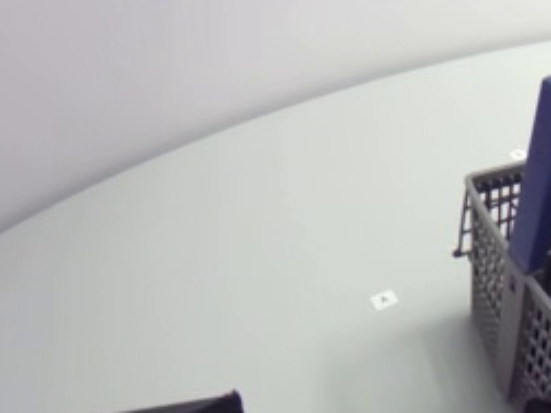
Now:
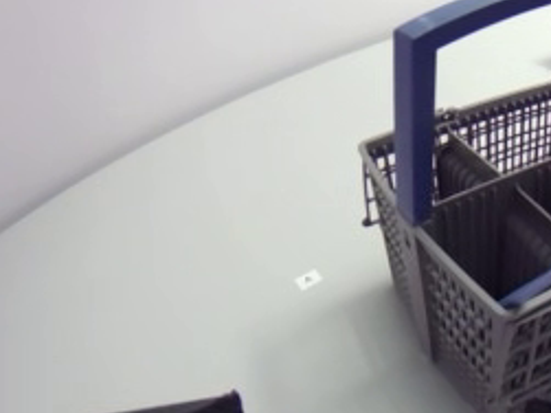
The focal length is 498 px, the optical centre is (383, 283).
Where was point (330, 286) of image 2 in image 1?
[405, 309]
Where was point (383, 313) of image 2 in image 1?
[458, 343]
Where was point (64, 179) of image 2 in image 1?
[124, 159]
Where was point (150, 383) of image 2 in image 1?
[210, 387]
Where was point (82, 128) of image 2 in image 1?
[148, 110]
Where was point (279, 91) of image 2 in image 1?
[355, 97]
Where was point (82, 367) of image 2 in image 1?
[135, 361]
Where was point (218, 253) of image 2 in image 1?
[289, 260]
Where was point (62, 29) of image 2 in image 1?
[139, 7]
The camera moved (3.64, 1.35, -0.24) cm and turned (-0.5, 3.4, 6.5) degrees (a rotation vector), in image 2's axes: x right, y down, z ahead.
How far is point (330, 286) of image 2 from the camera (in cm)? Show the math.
Same point in image 1: (405, 309)
Lens distortion: small
Without the rotation = (405, 309) rotated by (0.5, -3.4, -6.5) degrees = (378, 304)
Disparity in x = 378 − 330 = 48 px
Pixels from centre = 378 − 383 = -5 px
Depth = (focal length × move right − pixels from centre × move ahead) ÷ disparity = (498 × 3.64 − (-5) × (-0.24)) ÷ 48 = (1812.72 − 1.2) ÷ 48 = 1811.52 ÷ 48 = 37.7 cm
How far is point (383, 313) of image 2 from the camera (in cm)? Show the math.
Same point in image 1: (458, 343)
Lens distortion: small
Without the rotation = (458, 343) rotated by (0.5, -3.4, -6.5) degrees = (434, 331)
Disparity in x = 434 − 383 = 51 px
Pixels from centre = 434 − 383 = 51 px
Depth = (focal length × move right − pixels from centre × move ahead) ÷ disparity = (498 × 3.64 − 51 × (-0.24)) ÷ 51 = (1812.72 − (-12.24)) ÷ 51 = 1824.96 ÷ 51 = 35.8 cm
